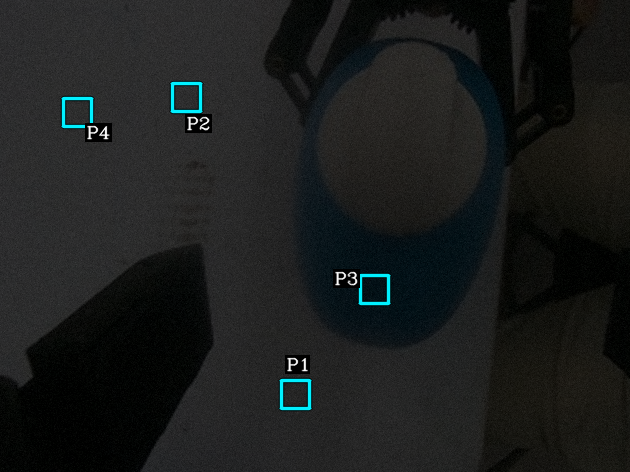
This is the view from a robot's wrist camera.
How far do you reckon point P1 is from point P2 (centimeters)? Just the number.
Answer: 24.6
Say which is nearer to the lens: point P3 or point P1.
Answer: point P3
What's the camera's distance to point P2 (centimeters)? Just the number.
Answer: 37.5
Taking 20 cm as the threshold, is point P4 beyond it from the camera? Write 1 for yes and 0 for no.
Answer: 1
